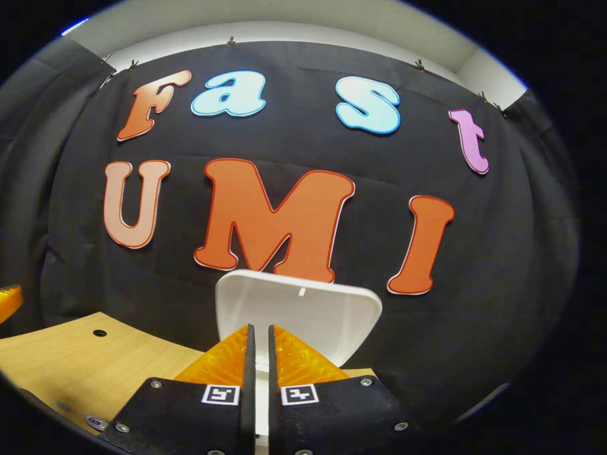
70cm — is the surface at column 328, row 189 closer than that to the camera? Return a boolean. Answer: True
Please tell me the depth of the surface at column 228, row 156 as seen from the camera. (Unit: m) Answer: Roughly 0.509m
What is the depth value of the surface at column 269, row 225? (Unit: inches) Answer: Roughly 19.6in
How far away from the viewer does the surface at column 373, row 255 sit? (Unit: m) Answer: Roughly 0.509m
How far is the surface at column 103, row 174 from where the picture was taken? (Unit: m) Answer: Roughly 0.496m
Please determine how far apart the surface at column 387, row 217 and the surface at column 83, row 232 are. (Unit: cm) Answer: Roughly 105.2cm
